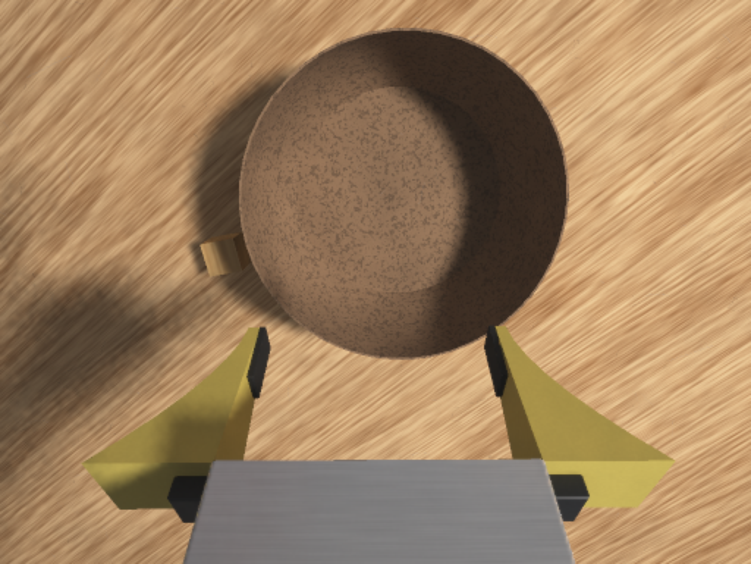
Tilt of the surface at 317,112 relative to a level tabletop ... 58 degrees
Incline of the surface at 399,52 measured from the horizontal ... 76 degrees
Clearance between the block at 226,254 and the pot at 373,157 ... 3 cm
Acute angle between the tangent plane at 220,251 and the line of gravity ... 90 degrees
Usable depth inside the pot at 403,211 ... 7 cm
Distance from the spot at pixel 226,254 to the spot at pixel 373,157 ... 13 cm
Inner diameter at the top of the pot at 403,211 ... 19 cm
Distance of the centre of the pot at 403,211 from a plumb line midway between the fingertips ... 3 cm
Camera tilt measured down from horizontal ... 72 degrees
